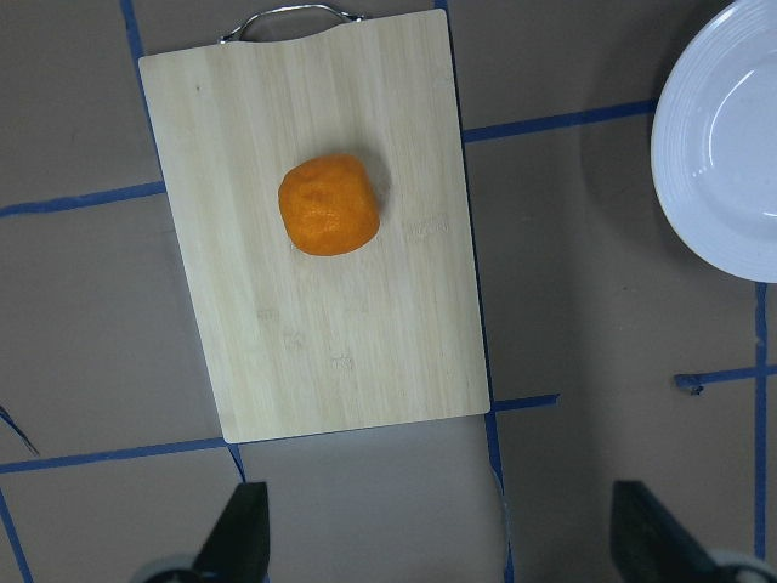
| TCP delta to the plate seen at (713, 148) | 236 millimeters to the right, then 138 millimeters up, then 297 millimeters forward |
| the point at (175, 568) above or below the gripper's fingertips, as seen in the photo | below |
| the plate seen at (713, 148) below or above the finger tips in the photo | above |
